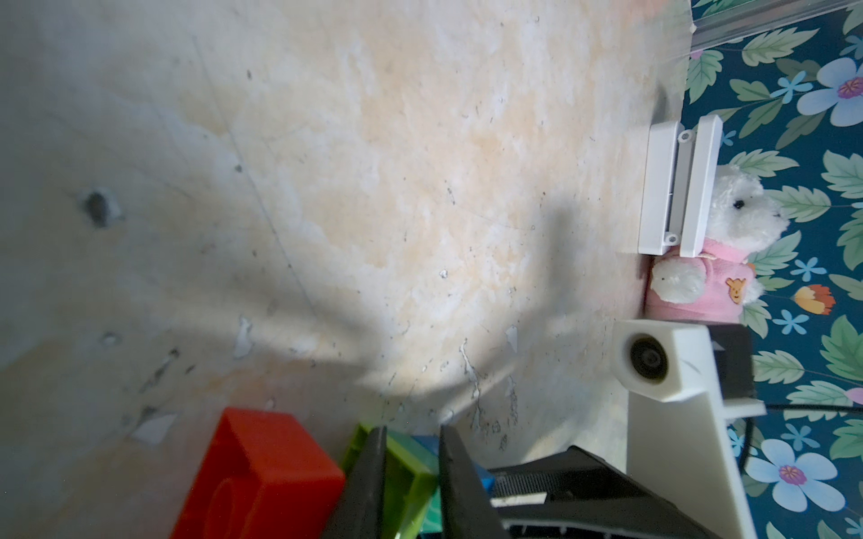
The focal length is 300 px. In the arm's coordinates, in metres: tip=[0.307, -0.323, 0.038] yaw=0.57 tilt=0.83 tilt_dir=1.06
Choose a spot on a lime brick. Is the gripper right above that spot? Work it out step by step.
Lime brick: at (414, 486)
Where the gripper would land: (415, 441)
Gap right in the image ≈ -0.009 m
Gap up in the image ≈ -0.004 m
Image right, in the arm's axes = (cos(yaw), sin(yaw)) = (cos(0.57), sin(0.57)) = (0.842, 0.540)
Image up, in the arm's axes = (-sin(yaw), cos(yaw)) = (-0.540, 0.842)
Move = gap right * image right + gap up * image up = -0.009 * (0.842, 0.540) + (-0.004) * (-0.540, 0.842) = (-0.005, -0.008) m
New position = tip + move = (0.307, -0.323) + (-0.005, -0.008) = (0.302, -0.331) m
Length of the move = sqrt((-0.005)^2 + (-0.008)^2) = 0.009 m
Lined up (within 0.02 m)? 0.009 < 0.02, so yes
